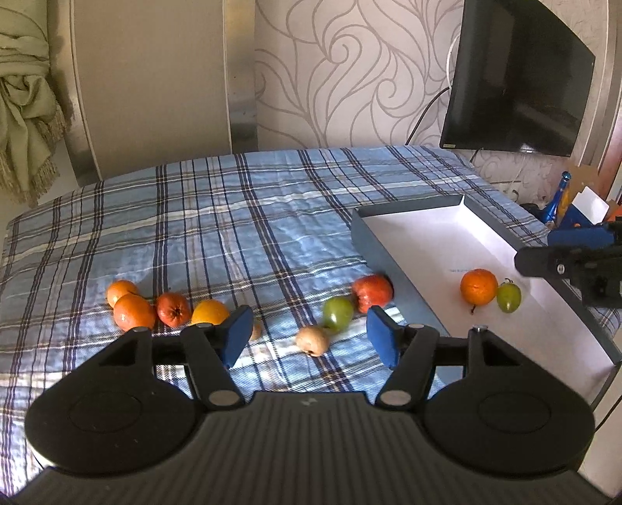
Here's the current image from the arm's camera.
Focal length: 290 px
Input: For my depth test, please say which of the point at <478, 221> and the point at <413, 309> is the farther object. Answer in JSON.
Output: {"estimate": "point at <478, 221>"}
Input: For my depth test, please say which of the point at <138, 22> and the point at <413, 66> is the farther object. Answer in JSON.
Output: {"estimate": "point at <413, 66>"}
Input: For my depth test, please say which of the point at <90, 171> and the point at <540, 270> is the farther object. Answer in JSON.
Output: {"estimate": "point at <90, 171>"}
